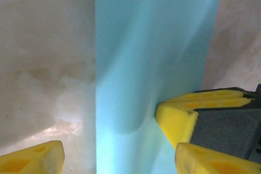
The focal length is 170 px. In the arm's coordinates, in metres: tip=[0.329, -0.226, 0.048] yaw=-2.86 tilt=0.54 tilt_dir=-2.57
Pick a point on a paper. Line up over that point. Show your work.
Paper: pixel (147, 47)
Where the gripper would land: (96, 123)
Gap right in the picture ≈ 0.040 m
Gap up in the picture ≈ 0.051 m
Picture right, in the arm's axes = (cos(yaw), sin(yaw)) = (cos(-2.86), sin(-2.86)) = (-0.961, -0.278)
Picture up, in the arm's axes = (-sin(yaw), cos(yaw)) = (0.278, -0.961)
Move = gap right × picture right + gap up × picture up = 0.040 × (-0.961, -0.278) + 0.051 × (0.278, -0.961) = (-0.024, -0.060) m
New position = tip + move = (0.329, -0.226) + (-0.024, -0.060) = (0.305, -0.286) m
Length of the move = √((-0.024)² + (-0.060)²) = 0.065 m
Already lined up (within 0.02 m)? 0.065 ≥ 0.02, so no
